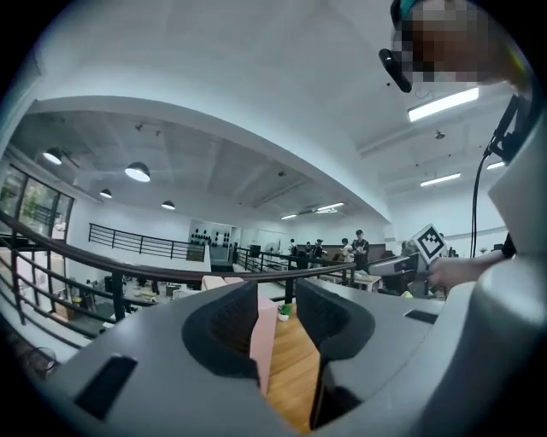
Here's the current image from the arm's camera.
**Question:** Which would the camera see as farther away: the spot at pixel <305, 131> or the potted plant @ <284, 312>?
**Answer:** That would be the spot at pixel <305, 131>.

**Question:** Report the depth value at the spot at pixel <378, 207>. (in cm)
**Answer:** Estimated at 275.6 cm.

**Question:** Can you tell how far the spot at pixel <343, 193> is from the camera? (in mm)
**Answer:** About 1969 mm from the camera.

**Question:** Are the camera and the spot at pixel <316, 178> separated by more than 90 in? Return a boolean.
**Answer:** false

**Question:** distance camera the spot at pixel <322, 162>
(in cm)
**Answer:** Maybe 152.5 cm.

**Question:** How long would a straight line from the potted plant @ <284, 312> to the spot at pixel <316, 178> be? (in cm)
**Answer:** That's roughly 155.4 cm.

